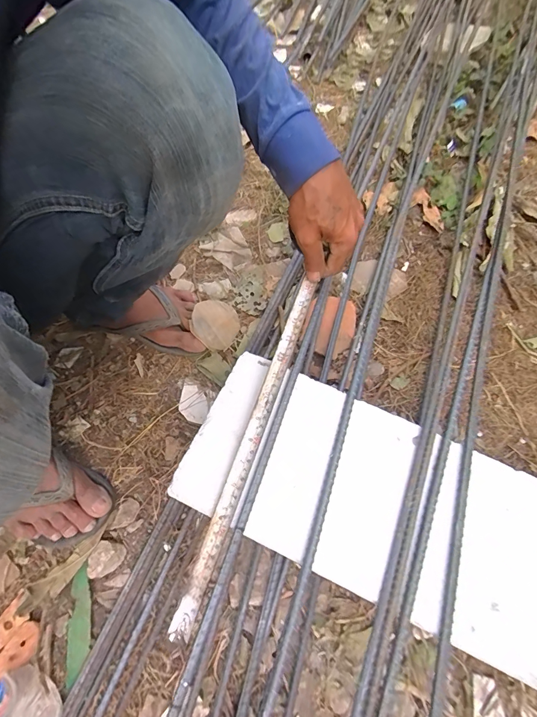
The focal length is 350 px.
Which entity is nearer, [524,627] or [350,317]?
[524,627]

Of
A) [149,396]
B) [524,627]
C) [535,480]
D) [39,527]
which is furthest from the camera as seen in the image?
[149,396]

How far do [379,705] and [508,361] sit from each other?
49.0cm

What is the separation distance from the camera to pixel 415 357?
58.8cm

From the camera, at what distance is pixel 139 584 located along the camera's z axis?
0.44 metres

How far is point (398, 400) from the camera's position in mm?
562

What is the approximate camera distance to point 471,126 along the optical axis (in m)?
0.76

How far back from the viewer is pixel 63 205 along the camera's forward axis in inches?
8.88

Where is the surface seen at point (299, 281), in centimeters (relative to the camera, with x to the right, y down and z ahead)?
(5.9, -14.6, 65.8)

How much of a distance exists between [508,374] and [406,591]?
38.0 cm

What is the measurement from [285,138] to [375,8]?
1.02 m

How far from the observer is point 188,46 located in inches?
8.04

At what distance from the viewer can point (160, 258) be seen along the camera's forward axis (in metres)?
0.33

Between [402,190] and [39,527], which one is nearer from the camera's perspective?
[39,527]

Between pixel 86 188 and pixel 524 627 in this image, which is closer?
pixel 86 188

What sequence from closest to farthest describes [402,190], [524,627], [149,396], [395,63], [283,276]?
[524,627] → [149,396] → [283,276] → [402,190] → [395,63]

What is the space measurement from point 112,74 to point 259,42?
23.7 centimetres

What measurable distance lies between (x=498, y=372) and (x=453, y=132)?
21.87 inches

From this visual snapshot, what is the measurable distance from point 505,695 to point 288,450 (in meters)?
0.37

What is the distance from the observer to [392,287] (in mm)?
645

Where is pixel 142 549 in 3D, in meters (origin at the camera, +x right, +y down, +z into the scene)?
(-0.167, 0.252, 0.461)

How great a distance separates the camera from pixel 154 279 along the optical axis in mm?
433

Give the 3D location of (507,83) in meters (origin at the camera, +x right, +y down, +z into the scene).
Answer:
(0.515, -0.593, 0.752)
